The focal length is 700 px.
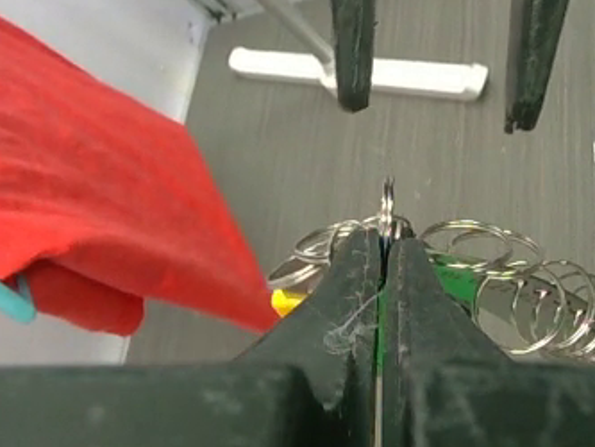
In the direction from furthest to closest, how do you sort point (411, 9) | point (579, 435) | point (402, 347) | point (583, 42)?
point (411, 9), point (583, 42), point (402, 347), point (579, 435)

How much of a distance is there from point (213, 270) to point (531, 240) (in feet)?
0.87

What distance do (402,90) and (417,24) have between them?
9.2 cm

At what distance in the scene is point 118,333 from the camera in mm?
502

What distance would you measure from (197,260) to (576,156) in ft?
1.09

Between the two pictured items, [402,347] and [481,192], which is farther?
[481,192]

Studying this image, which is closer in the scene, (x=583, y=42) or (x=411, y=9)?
(x=583, y=42)

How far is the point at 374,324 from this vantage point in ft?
0.31

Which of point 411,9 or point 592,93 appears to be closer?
point 592,93

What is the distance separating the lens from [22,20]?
2.621ft

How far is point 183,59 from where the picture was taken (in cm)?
98.4

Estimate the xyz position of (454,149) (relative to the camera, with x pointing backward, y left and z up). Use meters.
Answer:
(-0.668, -0.154, 0.072)

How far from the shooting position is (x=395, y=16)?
781 mm

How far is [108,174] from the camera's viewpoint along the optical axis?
1.721ft

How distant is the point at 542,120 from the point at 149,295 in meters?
0.38

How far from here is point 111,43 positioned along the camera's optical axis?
0.90 meters

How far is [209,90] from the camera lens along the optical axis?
0.94 meters

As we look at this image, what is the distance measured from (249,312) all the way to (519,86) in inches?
17.08

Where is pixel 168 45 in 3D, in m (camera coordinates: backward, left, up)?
(-0.970, 0.174, 0.244)

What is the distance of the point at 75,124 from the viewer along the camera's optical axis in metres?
0.54

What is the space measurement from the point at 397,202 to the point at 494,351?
61.0 centimetres

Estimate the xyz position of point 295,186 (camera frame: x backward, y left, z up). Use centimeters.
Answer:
(-78.3, 0.0, 4.1)

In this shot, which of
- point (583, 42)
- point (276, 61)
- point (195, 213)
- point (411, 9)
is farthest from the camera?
point (276, 61)
